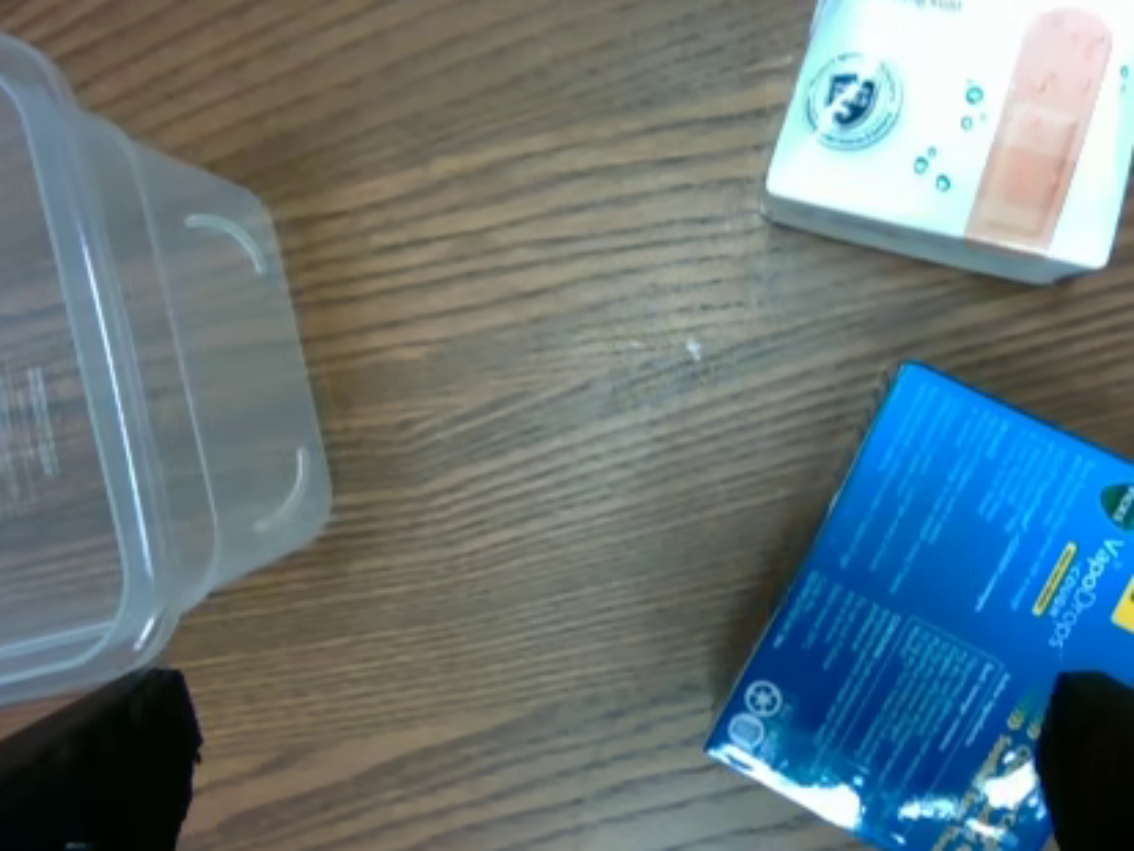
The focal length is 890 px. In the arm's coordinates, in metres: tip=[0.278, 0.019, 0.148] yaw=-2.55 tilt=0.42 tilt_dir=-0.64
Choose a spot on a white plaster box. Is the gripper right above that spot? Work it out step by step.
White plaster box: at (984, 56)
Spot straight below the gripper: (690, 501)
Error right in the image ≈ 0.067 m
Error up in the image ≈ 0.107 m
Image right, in the arm's axes = (cos(yaw), sin(yaw)) = (cos(-2.55), sin(-2.55)) = (-0.830, -0.558)
Image up, in the arm's axes = (-sin(yaw), cos(yaw)) = (0.558, -0.830)
Move = error right · image right + error up · image up = 0.067 · (-0.830, -0.558) + 0.107 · (0.558, -0.830) = (0.004, -0.126) m
Goal = tip + move = (0.278, 0.019) + (0.004, -0.126) = (0.282, -0.107) m
Length of the move = √(0.004² + (-0.126)²) = 0.126 m
Lined up (within 0.02 m)? 0.126 ≥ 0.02, so no
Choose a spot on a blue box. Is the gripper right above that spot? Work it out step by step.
Blue box: at (970, 632)
Spot straight below the gripper: (690, 501)
Error right in the image ≈ 0.069 m
Error up in the image ≈ -0.025 m
Image right, in the arm's axes = (cos(yaw), sin(yaw)) = (cos(-2.55), sin(-2.55)) = (-0.830, -0.558)
Image up, in the arm's axes = (-sin(yaw), cos(yaw)) = (0.558, -0.830)
Move = error right · image right + error up · image up = 0.069 · (-0.830, -0.558) + (-0.025) · (0.558, -0.830) = (-0.071, -0.018) m
Goal = tip + move = (0.278, 0.019) + (-0.071, -0.018) = (0.207, 0.001) m
Length of the move = √((-0.071)² + (-0.018)²) = 0.073 m
Lined up (within 0.02 m)? 0.073 ≥ 0.02, so no
